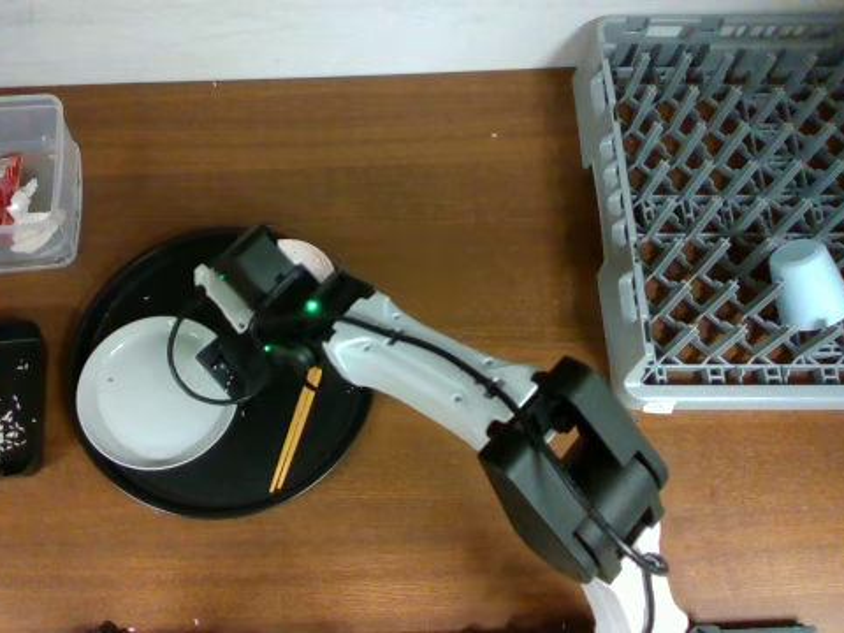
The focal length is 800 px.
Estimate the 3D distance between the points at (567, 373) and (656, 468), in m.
0.089
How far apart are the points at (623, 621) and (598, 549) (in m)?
0.140
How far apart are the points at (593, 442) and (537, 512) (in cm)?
7.8
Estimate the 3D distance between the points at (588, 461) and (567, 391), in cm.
6.1
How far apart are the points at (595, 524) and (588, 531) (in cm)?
0.7
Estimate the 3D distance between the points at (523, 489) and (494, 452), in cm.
2.7
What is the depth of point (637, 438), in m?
0.511
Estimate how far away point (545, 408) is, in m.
0.518
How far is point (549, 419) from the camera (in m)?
0.526
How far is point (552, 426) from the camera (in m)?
0.533
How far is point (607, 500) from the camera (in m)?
0.506
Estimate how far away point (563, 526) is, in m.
0.489
